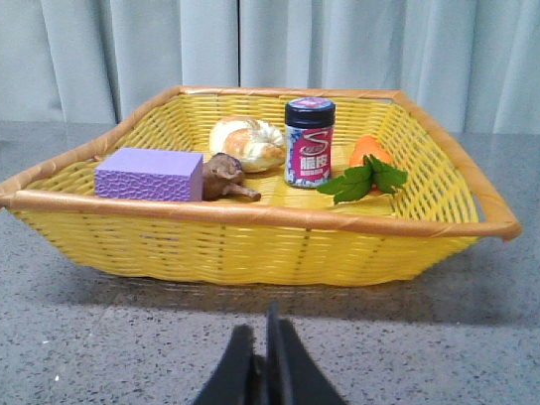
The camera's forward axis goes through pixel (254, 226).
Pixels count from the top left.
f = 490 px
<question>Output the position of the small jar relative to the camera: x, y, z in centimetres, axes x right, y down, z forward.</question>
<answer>5.0, -10.0, 44.4</answer>
